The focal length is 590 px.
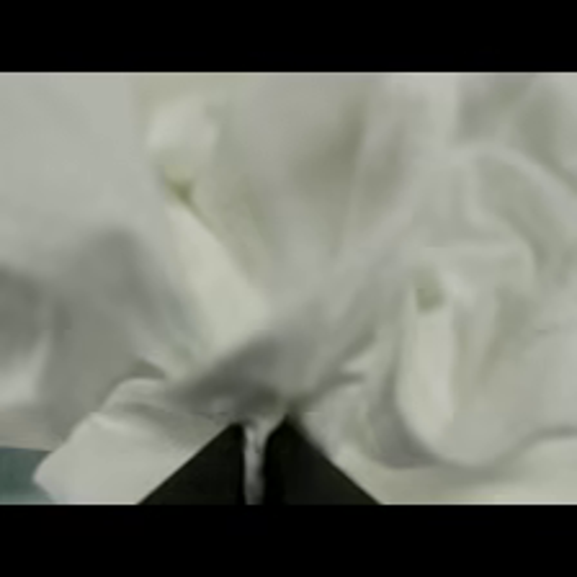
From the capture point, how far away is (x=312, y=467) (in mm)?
152

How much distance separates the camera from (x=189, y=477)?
0.14 m
